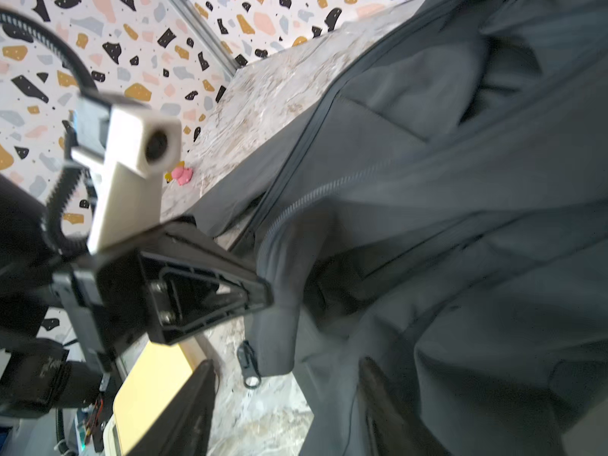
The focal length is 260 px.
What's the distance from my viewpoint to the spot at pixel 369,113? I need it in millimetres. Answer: 258
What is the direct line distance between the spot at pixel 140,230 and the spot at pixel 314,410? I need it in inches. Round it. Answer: 8
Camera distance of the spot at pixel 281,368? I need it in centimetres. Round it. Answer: 16
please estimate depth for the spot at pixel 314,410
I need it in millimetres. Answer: 226
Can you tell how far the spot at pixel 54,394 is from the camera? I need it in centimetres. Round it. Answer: 35
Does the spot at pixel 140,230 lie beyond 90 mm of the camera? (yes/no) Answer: Yes.
